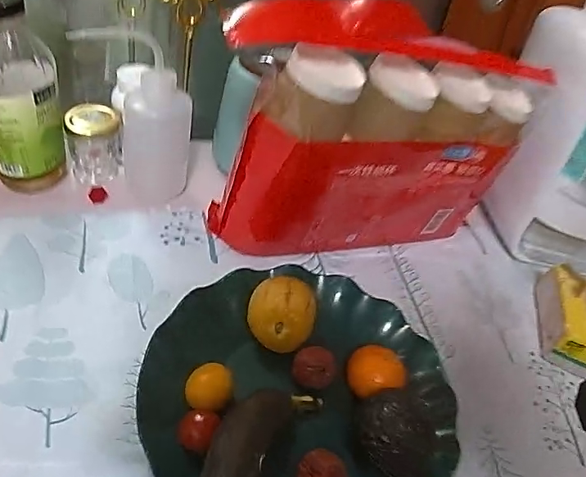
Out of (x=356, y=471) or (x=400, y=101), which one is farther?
(x=400, y=101)

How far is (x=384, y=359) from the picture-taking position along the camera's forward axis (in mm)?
355

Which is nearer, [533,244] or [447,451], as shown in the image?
[447,451]

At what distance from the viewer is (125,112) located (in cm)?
41.4

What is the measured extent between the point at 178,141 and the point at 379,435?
0.299m

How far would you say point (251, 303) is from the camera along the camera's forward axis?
1.195 ft

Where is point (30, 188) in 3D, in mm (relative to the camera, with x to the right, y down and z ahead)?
(-249, -56, 441)

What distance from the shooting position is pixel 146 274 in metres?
0.408

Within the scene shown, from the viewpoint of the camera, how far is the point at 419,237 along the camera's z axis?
51.9 centimetres

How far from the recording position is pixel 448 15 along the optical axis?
54.4 cm

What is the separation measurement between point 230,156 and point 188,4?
168 mm

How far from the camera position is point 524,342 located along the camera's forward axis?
1.542 ft

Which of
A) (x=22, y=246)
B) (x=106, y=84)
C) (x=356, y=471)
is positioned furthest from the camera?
(x=106, y=84)

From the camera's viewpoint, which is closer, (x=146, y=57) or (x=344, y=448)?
(x=344, y=448)

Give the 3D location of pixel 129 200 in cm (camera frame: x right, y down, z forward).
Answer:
(-15.4, -3.9, 46.7)

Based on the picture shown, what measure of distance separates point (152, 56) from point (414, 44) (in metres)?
0.222

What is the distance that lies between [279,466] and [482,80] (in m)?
0.346

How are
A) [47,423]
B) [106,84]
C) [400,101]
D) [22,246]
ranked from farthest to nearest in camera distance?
1. [106,84]
2. [22,246]
3. [400,101]
4. [47,423]

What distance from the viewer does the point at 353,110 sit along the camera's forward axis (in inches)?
13.73

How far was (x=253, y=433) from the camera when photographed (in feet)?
0.936

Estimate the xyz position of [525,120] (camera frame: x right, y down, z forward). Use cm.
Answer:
(22.0, -11.6, 42.7)

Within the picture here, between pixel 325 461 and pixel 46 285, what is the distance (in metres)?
0.259

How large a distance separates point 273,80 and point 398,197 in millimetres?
161
